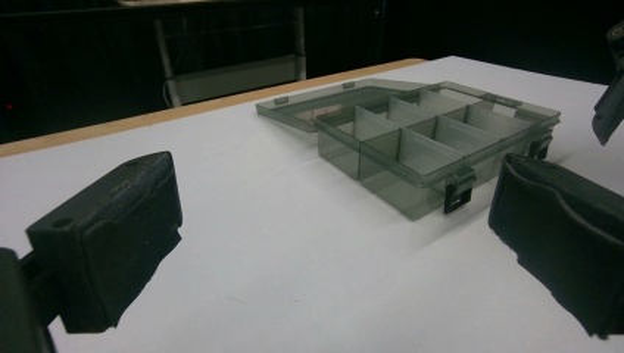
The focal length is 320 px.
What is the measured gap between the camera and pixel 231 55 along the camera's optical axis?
1.49 m

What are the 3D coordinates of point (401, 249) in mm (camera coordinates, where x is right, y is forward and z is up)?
(59, 213, -48)

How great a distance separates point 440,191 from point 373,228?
57mm

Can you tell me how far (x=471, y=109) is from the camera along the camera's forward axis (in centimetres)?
31.9

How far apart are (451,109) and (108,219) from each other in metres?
0.35

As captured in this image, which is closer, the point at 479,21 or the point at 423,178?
the point at 423,178

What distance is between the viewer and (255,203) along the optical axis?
257mm

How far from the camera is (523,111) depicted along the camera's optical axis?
0.32m

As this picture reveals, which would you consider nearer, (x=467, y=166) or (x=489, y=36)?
(x=467, y=166)

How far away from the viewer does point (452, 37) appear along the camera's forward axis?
116.8 cm

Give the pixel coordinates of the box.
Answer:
(433, 140)

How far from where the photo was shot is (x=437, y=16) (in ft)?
3.96

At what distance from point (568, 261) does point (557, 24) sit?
1.10 metres

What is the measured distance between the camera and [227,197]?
26.6 centimetres

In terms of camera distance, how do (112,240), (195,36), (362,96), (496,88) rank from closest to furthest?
(112,240) < (362,96) < (496,88) < (195,36)

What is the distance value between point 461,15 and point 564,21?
1.123ft

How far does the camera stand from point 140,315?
0.17m

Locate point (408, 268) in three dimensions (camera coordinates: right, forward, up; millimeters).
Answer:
(60, 199, -57)
